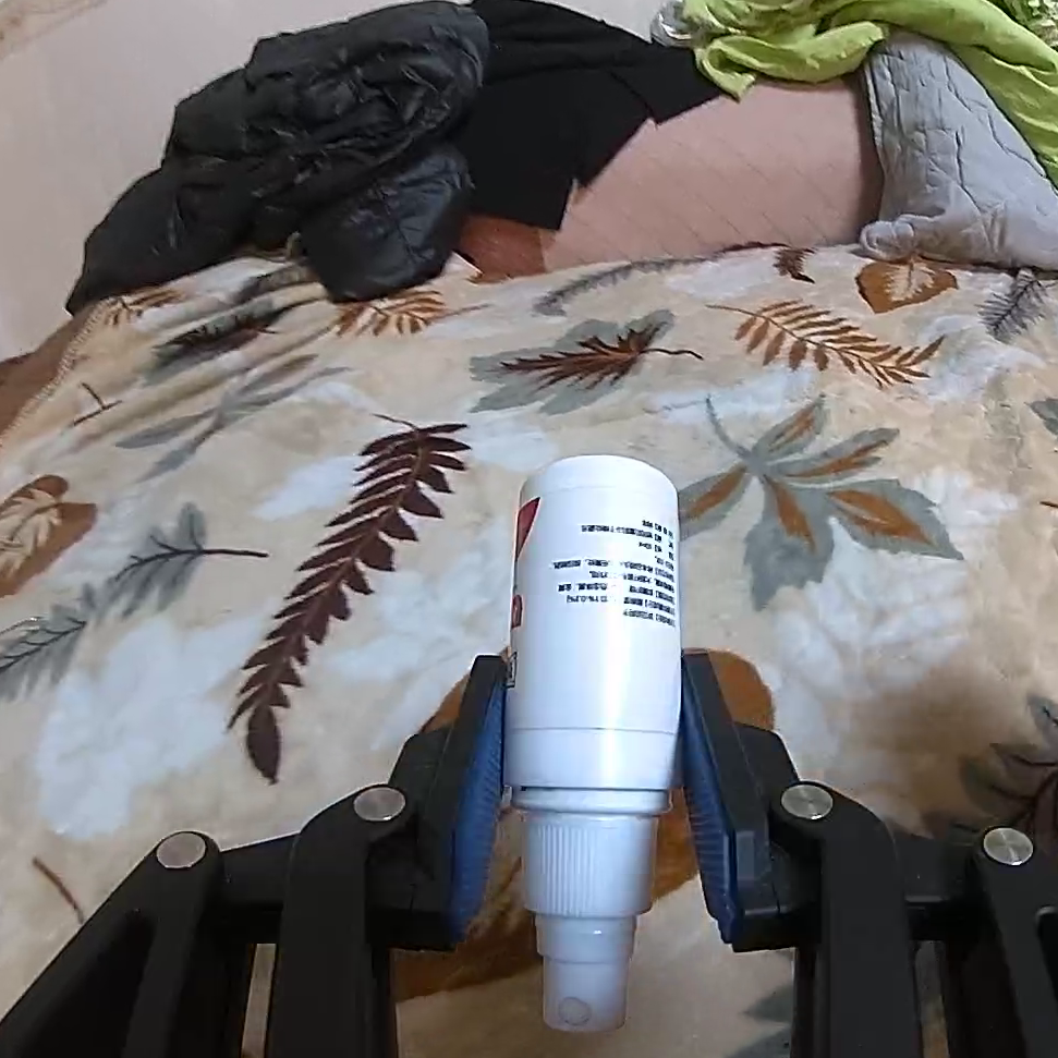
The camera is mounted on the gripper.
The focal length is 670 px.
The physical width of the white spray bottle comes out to three centimetres.
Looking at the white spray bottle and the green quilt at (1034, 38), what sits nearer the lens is the white spray bottle.
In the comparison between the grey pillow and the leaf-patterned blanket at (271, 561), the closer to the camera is the leaf-patterned blanket.
